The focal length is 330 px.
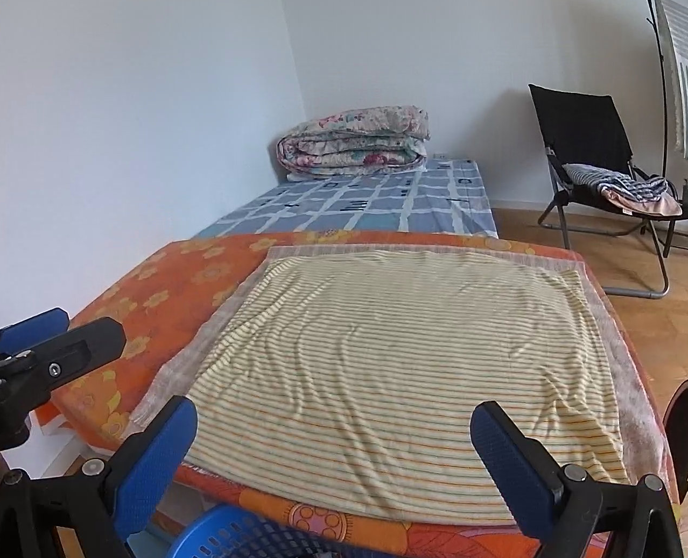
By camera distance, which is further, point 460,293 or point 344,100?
point 344,100

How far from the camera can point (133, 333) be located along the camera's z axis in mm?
540

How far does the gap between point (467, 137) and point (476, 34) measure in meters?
0.648

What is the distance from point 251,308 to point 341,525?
37.3 cm

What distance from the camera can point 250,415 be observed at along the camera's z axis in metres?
0.340

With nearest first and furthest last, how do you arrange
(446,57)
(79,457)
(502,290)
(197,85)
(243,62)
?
(502,290), (79,457), (197,85), (243,62), (446,57)

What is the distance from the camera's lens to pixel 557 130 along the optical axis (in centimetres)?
125.8

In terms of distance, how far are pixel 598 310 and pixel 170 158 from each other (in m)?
1.249

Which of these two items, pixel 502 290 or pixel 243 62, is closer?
pixel 502 290

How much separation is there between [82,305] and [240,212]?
0.721 metres

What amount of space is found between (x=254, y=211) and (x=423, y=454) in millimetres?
1117

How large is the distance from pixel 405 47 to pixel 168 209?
154.9 cm

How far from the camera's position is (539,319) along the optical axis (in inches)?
16.37

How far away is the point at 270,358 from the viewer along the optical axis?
0.418 meters

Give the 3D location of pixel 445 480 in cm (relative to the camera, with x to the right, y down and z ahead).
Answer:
(9.4, 17.9, 24.9)

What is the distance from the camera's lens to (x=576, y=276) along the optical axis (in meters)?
0.493

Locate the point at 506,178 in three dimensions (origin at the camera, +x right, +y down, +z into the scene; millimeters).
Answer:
(951, -604, 1719)

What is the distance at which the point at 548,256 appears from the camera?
0.589m

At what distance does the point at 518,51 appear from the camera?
4.390ft

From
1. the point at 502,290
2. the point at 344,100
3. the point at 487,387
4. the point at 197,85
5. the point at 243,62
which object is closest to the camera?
the point at 487,387

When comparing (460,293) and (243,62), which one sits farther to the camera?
(243,62)

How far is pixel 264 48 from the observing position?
4.654ft

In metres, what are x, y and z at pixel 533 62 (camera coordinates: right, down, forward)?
(1.065, -1.233, 1.333)
